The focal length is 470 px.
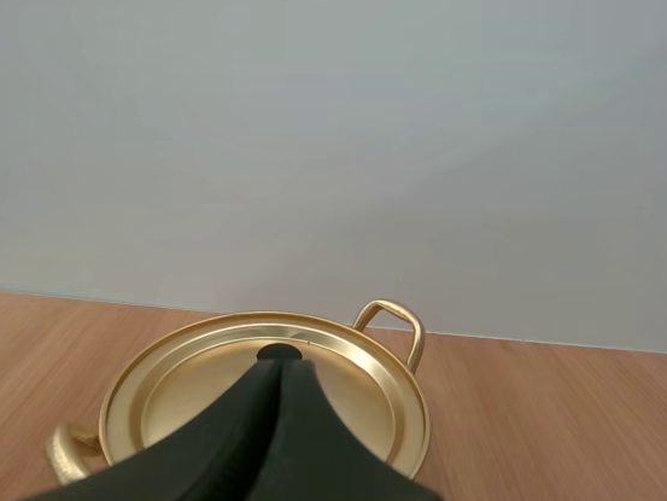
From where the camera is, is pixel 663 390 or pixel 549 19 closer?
pixel 549 19

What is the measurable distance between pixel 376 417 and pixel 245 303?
22.7 centimetres

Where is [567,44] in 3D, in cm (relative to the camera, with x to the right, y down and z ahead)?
(17.5, -15.5, 35.1)

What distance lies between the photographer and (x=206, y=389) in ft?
0.84

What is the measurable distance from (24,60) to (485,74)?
35.0 centimetres

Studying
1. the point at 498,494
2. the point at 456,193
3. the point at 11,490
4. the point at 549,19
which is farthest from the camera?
the point at 456,193

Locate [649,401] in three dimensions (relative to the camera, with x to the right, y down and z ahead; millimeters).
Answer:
(270, 129, 394)

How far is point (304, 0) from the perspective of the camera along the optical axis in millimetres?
339

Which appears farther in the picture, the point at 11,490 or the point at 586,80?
the point at 586,80

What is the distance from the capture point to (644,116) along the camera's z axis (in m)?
0.37

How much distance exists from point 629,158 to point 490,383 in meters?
0.22

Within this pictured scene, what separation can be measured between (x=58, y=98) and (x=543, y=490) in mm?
450

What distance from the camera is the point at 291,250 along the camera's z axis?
16.66 inches

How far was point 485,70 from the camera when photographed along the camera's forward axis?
14.15 inches

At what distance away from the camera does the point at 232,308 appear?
1.475 ft

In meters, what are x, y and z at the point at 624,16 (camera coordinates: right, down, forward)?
(0.213, -0.172, 0.344)

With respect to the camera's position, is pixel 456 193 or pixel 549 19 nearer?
pixel 549 19

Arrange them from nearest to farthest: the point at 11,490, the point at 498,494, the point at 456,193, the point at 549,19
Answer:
the point at 11,490 < the point at 498,494 < the point at 549,19 < the point at 456,193

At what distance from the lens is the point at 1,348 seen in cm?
36.2

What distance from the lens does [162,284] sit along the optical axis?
439 mm

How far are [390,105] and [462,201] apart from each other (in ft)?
0.34

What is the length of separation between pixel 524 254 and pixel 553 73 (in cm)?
15.4

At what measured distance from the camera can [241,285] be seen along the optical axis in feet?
1.44
